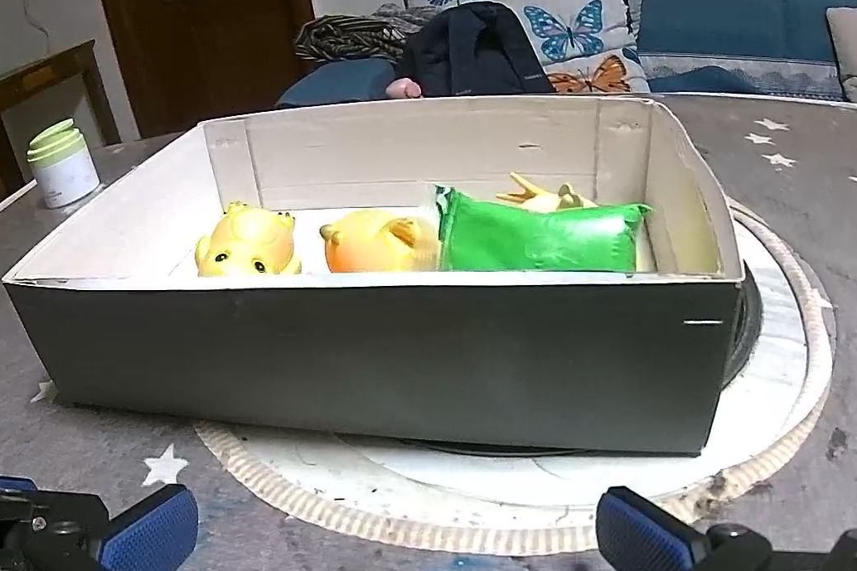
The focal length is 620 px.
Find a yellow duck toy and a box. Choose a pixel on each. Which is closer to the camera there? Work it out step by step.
Yellow duck toy: at (251, 241), depth ≈ 25.0 cm
Box: at (550, 360), depth ≈ 18.4 cm
Comparison: 18.4 < 25.0
Closer: box
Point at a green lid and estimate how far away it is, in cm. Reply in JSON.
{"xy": [62, 140], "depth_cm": 52.3}
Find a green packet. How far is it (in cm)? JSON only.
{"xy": [495, 237], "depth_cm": 19.8}
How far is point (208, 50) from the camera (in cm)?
223.8
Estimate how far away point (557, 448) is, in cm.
20.9
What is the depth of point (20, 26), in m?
2.078
